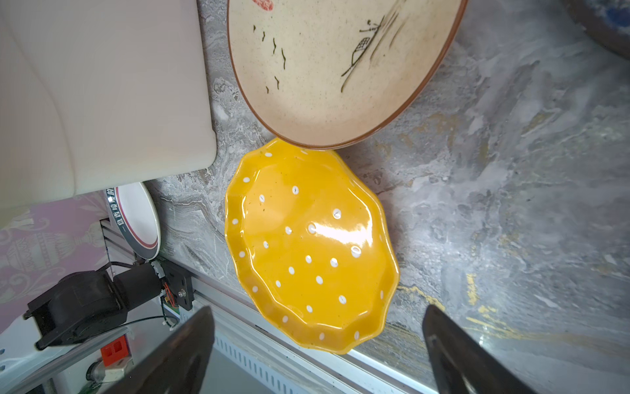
Query: Depth check: which is nearer the camera, the spot at (244, 66) or the spot at (157, 366)?
Result: spot at (157, 366)
Query: Depth check: which is nearer the camera, the spot at (142, 87) or the spot at (417, 41)?
Result: spot at (417, 41)
Query: Assess if the spot at (183, 144) is at a larger distance from the camera than the spot at (359, 206).
Result: Yes.
